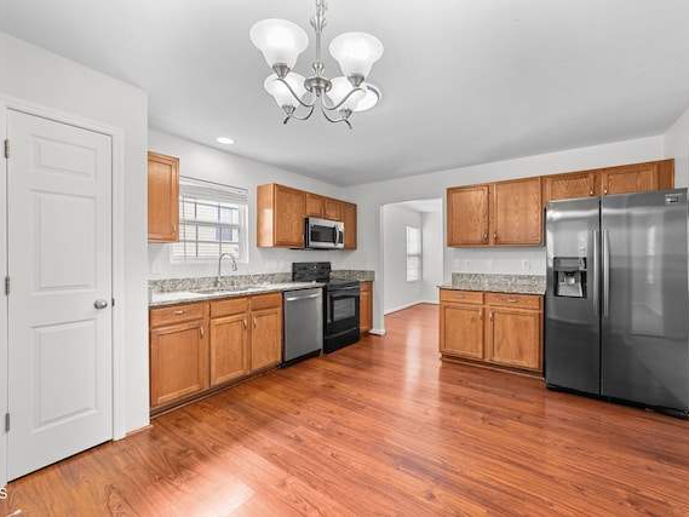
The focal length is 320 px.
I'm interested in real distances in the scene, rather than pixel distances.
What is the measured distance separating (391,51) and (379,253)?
351cm

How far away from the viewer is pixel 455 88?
89.9 inches

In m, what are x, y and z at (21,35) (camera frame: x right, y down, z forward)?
(-1.79, -1.24, 1.84)

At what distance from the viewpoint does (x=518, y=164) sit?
3.89 meters

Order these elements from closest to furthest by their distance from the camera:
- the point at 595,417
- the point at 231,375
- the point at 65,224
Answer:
the point at 65,224 → the point at 595,417 → the point at 231,375

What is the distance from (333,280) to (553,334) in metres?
3.01

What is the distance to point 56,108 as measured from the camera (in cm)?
201

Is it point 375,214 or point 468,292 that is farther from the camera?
point 375,214

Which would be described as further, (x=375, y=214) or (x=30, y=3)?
(x=375, y=214)

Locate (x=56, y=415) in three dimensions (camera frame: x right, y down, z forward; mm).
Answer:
(-1749, 958, 2010)

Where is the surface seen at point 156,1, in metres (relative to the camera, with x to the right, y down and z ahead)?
(-0.89, -1.22, 1.56)

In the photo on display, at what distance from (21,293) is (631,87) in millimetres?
4163

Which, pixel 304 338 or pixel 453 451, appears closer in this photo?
pixel 453 451

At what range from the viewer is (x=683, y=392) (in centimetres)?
240

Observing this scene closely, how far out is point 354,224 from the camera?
5.35m

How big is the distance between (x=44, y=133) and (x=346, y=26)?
6.15ft

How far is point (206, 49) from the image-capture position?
1.91 meters

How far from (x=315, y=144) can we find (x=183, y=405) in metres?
2.81

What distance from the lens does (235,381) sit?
10.6ft

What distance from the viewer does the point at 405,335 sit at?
202 inches

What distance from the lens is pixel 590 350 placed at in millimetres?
2774

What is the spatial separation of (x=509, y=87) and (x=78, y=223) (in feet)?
9.98

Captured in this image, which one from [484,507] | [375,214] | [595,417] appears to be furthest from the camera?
[375,214]
